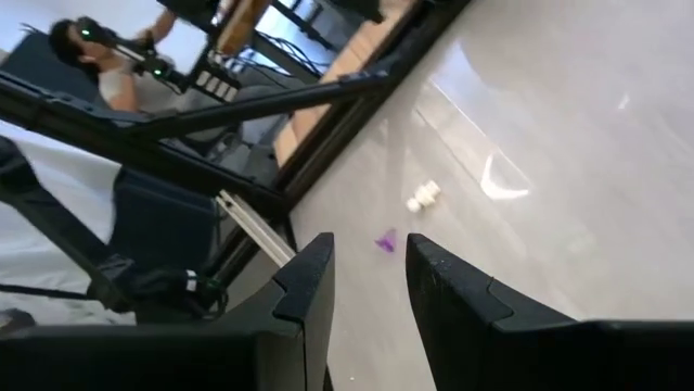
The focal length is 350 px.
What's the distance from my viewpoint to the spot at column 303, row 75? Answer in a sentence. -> From the viewpoint of this photo, the spot at column 303, row 75 is 149.5 centimetres away.
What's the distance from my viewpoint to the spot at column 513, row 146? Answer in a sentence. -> From the viewpoint of this photo, the spot at column 513, row 146 is 28.7 centimetres away.
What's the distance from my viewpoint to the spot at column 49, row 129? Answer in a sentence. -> From the viewpoint of this photo, the spot at column 49, row 129 is 35.4 centimetres away.
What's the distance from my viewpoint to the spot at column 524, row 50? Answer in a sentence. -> From the viewpoint of this photo, the spot at column 524, row 50 is 31.2 centimetres away.
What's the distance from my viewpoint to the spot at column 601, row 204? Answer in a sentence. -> From the viewpoint of this photo, the spot at column 601, row 204 is 22.5 centimetres away.
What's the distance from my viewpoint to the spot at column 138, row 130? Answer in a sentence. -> From the viewpoint of this photo, the spot at column 138, row 130 is 39.0 centimetres away.
